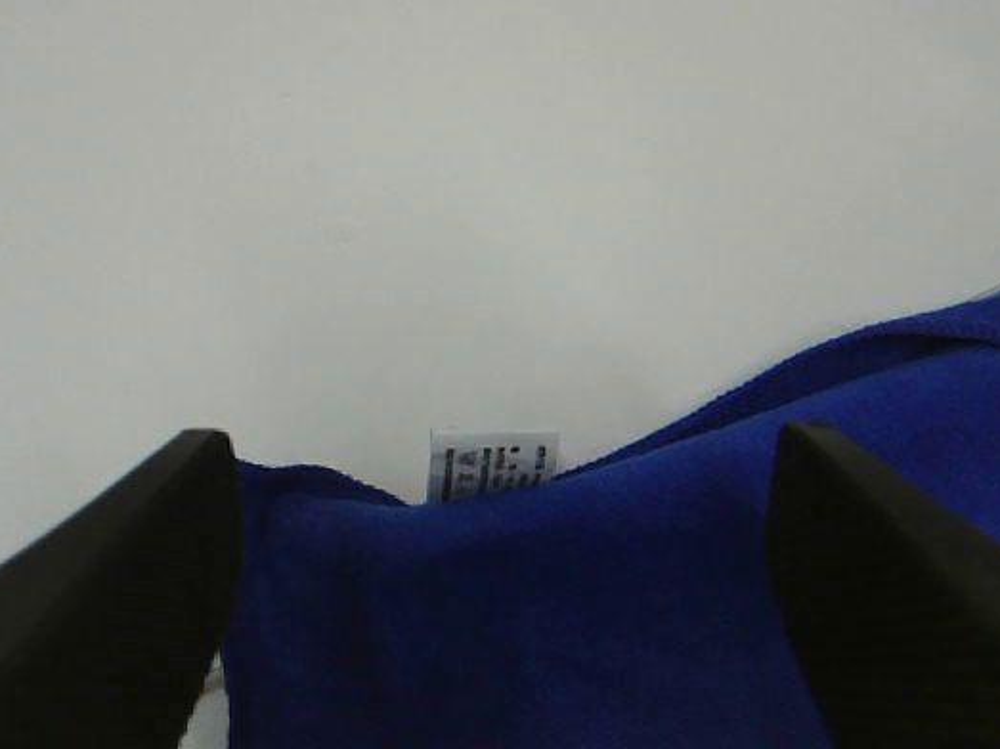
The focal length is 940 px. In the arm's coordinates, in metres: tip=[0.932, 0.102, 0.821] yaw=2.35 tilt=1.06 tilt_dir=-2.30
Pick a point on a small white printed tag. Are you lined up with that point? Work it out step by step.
Small white printed tag: at (492, 465)
Going straight down, the gripper lands at: (541, 689)
Error right in the image ≈ -0.010 m
Error up in the image ≈ 0.047 m
Image right, in the arm's axes = (cos(yaw), sin(yaw)) = (cos(2.35), sin(2.35)) = (-0.703, 0.711)
Image up, in the arm's axes = (-sin(yaw), cos(yaw)) = (-0.711, -0.703)
Move = error right · image right + error up · image up = -0.010 · (-0.703, 0.711) + 0.047 · (-0.711, -0.703) = (-0.026, -0.040) m
New position = tip + move = (0.932, 0.102) + (-0.026, -0.040) = (0.906, 0.062) m
Length of the move = √((-0.026)² + (-0.040)²) = 0.048 m
Lined up (within 0.02 m)? 0.048 ≥ 0.02, so no
